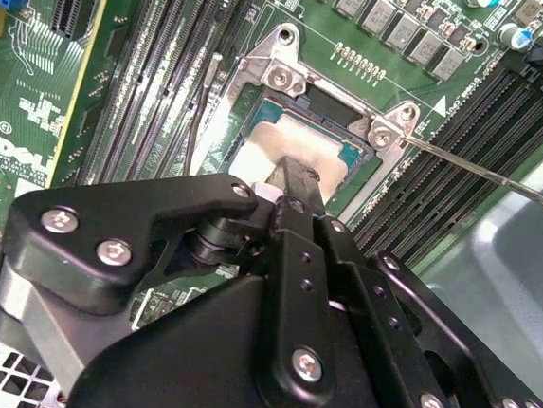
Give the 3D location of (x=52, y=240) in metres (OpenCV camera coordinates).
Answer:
(-0.037, 0.006, 0.063)

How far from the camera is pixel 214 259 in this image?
0.355 ft

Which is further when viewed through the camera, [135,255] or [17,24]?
[17,24]

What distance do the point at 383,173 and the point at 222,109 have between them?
74mm

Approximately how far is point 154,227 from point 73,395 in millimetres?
39

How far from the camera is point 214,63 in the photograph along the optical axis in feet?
0.46

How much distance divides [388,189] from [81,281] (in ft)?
0.45

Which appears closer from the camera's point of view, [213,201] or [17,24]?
[213,201]

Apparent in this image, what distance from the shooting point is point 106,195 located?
0.08 metres

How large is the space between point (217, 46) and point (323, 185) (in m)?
0.07

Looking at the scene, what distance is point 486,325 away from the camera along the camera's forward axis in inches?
6.02

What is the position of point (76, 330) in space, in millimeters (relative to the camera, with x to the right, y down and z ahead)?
(-33, 21, 62)

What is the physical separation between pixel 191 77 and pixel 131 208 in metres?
0.08

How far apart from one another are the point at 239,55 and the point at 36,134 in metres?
0.09

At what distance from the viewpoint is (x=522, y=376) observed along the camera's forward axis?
5.22 inches

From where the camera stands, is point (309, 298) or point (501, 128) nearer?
point (309, 298)

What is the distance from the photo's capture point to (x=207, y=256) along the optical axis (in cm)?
10.7

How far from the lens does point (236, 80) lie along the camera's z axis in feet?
0.47

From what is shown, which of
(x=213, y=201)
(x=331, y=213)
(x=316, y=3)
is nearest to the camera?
(x=213, y=201)

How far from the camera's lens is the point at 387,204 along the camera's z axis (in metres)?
0.17

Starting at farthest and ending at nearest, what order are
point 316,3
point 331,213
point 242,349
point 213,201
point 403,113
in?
point 331,213, point 403,113, point 316,3, point 213,201, point 242,349

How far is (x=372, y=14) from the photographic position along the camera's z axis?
0.12 m

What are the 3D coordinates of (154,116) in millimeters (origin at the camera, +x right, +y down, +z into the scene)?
(-47, -35, 149)
